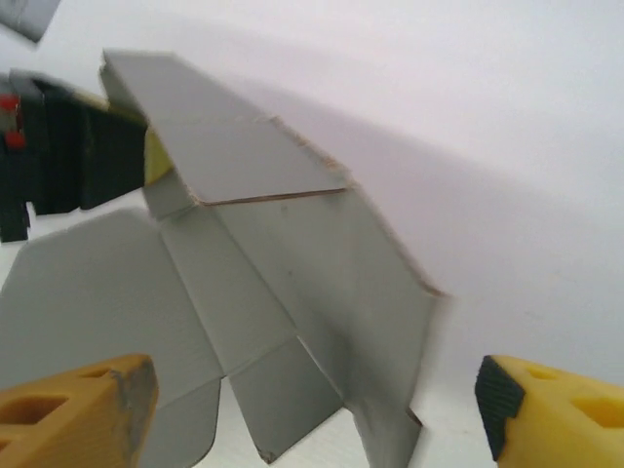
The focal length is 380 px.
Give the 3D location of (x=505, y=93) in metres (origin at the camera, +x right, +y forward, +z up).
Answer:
(0.153, 0.303, 0.113)

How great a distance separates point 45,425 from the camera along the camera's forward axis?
0.202ft

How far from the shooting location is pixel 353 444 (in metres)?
0.214

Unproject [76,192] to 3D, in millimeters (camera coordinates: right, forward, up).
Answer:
(-130, 206, 22)

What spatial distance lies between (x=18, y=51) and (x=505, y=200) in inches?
20.29

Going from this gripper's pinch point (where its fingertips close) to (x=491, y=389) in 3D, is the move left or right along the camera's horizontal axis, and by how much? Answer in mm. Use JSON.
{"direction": "right", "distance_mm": 40}

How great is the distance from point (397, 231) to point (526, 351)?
4.19 inches

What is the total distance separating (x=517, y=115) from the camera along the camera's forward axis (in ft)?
0.959

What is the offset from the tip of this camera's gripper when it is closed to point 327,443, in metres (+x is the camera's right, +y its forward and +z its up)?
(0.006, 0.122, -0.084)

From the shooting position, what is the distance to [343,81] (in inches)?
13.03

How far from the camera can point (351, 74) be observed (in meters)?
0.333

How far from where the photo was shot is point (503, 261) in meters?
0.246

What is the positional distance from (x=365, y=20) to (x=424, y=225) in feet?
0.728

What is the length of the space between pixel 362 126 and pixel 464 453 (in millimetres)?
235

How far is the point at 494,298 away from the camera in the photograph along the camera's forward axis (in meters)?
0.237

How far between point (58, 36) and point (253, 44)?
23.2 centimetres

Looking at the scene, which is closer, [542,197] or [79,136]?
[79,136]

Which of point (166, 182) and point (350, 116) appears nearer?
point (166, 182)

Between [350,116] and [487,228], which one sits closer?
[487,228]

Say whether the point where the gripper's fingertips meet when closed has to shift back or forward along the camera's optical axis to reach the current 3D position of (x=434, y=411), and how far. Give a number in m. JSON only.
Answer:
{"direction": "forward", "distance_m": 0.122}

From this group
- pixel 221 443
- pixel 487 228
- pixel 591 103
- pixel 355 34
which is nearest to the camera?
pixel 221 443

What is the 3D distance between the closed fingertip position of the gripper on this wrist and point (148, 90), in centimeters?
13.4

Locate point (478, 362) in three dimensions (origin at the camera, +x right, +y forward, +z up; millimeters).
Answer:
(97, 223, -76)

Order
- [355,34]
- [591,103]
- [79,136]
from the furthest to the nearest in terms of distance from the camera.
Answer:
1. [355,34]
2. [591,103]
3. [79,136]

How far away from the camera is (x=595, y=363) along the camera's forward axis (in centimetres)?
21.5

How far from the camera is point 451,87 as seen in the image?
313 mm
